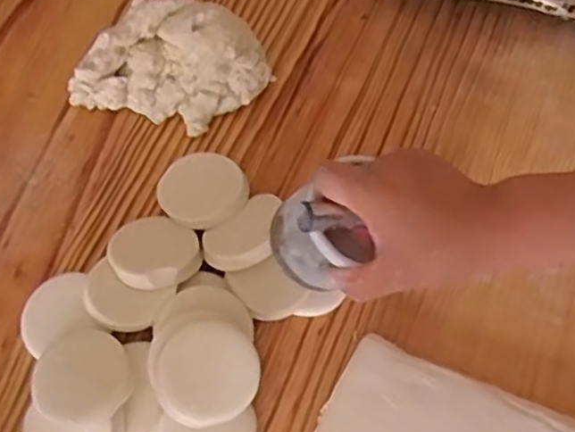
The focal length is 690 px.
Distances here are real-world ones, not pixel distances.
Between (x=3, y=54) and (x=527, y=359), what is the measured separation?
53.8 cm

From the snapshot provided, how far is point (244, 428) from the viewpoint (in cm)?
53.1

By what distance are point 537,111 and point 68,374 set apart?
0.470m

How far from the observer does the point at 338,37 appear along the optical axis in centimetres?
66.5

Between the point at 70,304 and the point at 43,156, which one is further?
the point at 43,156

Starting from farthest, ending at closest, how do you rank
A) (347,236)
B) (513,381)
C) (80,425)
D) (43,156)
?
(43,156) → (513,381) → (80,425) → (347,236)

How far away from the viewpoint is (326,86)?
64.9 cm

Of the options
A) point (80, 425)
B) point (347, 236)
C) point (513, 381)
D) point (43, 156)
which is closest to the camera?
point (347, 236)

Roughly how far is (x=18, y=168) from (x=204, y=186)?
167mm

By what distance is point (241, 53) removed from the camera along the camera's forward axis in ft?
1.963

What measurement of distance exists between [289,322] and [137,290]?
126 millimetres

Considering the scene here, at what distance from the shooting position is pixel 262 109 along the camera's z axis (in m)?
0.636

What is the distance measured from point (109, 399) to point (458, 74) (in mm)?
425

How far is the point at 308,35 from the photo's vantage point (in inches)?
26.06

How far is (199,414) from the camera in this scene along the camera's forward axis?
485 millimetres

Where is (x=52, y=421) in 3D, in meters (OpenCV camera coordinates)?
(-0.168, 0.147, 0.490)

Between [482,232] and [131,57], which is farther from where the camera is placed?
[131,57]

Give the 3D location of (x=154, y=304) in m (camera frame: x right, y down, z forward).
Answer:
(-0.105, 0.070, 0.544)

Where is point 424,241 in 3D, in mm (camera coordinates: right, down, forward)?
(80, 15, 399)

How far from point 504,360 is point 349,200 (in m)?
0.244

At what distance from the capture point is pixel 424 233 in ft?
1.302

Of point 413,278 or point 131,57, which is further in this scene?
point 131,57

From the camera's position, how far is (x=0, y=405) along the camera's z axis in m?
0.536
